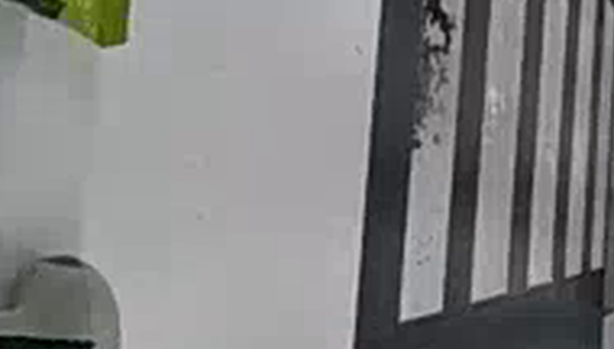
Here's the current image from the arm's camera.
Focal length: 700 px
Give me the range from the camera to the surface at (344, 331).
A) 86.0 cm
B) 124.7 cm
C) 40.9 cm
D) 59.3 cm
D)
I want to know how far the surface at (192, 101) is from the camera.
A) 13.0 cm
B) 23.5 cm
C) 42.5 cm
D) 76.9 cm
C)
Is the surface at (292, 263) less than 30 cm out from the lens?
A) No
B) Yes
A)
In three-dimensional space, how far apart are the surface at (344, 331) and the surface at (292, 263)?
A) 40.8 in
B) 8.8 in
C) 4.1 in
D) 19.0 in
C)
